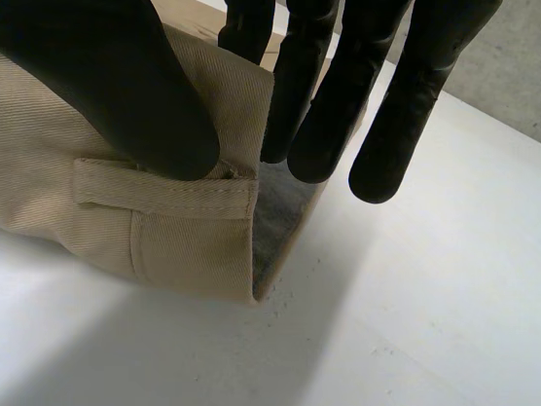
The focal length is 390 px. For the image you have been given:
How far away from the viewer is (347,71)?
12.3cm

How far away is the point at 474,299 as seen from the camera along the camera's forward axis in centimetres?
20.3

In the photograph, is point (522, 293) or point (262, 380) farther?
point (522, 293)

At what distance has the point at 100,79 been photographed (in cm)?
6.3

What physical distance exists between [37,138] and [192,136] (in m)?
0.060

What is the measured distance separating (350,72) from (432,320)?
0.121 m

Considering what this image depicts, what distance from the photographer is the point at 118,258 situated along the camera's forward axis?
12.7 centimetres

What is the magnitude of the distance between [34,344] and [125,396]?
0.031 meters

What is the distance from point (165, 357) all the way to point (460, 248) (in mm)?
191

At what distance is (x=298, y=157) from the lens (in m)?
0.124

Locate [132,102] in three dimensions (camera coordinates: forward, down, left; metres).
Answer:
(0.069, -0.018, 0.025)

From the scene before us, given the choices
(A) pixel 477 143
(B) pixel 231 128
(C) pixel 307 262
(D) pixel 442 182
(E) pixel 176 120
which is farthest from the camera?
(A) pixel 477 143

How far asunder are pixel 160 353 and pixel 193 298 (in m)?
0.024

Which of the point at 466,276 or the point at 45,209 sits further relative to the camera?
the point at 466,276

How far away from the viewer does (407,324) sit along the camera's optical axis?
17.0cm

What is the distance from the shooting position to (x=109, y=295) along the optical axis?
0.129 meters

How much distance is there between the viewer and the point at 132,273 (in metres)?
0.130

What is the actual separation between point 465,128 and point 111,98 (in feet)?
1.612

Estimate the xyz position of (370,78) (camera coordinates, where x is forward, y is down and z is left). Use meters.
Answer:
(0.125, -0.041, -0.033)

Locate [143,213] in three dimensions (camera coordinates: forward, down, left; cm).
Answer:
(11.6, 0.3, 3.9)

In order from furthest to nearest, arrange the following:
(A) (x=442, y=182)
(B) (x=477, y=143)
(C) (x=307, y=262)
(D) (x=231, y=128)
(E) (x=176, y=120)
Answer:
(B) (x=477, y=143) > (A) (x=442, y=182) > (C) (x=307, y=262) > (D) (x=231, y=128) > (E) (x=176, y=120)

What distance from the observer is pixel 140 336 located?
0.123 metres

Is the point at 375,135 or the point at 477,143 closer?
the point at 375,135
